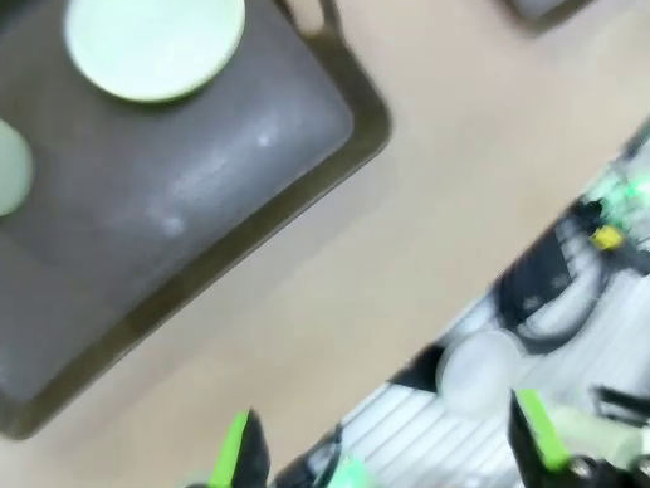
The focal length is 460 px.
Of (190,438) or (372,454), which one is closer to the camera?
(190,438)

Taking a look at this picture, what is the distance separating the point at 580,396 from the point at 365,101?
62.3cm

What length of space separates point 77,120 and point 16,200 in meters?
0.072

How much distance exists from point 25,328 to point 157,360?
0.107 metres

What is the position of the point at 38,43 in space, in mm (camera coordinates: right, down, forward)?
(-217, -148, 271)

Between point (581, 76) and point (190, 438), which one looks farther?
point (581, 76)

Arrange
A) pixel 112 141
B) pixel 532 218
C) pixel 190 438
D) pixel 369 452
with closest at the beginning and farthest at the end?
pixel 112 141 < pixel 190 438 < pixel 532 218 < pixel 369 452

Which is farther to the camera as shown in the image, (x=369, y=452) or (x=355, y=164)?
(x=369, y=452)

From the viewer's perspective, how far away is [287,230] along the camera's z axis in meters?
0.342

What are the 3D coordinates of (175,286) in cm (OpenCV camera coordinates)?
(-10.5, 2.9, 30.8)

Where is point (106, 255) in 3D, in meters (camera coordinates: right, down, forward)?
(-0.156, 0.008, 0.301)

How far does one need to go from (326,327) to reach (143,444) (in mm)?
177

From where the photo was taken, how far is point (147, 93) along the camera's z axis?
25.1cm

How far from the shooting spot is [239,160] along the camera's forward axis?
32.3 cm

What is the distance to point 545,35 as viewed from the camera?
1.287 feet

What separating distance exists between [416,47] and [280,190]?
0.169 metres

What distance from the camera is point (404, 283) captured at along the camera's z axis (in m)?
0.372

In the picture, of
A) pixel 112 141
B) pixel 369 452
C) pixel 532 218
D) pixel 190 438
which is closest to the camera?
pixel 112 141

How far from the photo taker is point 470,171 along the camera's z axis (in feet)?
1.250

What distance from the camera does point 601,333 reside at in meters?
0.650

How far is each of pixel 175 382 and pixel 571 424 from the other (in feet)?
1.810

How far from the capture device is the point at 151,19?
0.250 meters

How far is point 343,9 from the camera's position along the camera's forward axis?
1.103ft
